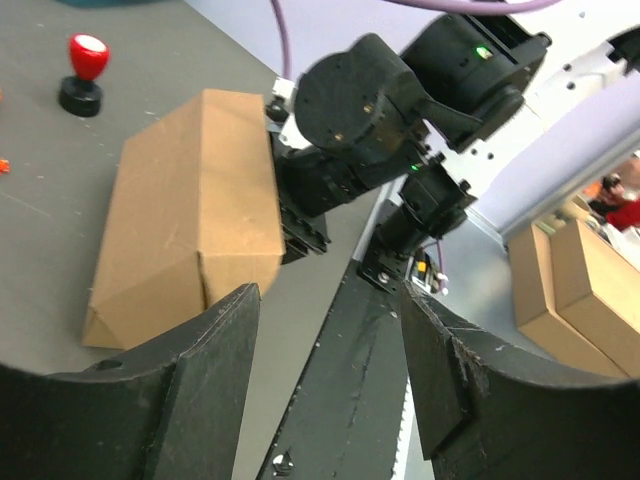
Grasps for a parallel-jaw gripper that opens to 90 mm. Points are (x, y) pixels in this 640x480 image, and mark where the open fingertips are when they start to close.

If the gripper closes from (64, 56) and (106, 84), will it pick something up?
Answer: Yes

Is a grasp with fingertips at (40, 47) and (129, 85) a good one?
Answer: Yes

